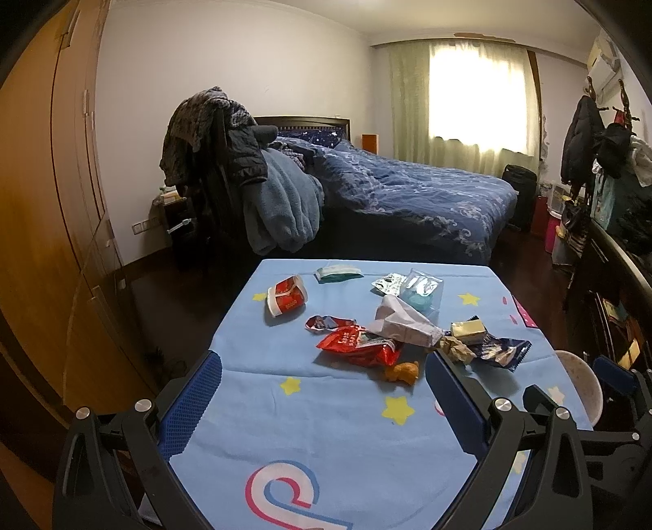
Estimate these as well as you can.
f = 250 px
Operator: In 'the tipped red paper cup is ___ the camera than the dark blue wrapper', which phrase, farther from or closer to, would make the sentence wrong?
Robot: closer to
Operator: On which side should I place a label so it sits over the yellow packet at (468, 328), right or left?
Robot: right
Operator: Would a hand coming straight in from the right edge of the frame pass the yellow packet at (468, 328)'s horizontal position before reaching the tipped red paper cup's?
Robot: yes
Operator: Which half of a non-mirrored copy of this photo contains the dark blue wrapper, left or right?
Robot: right
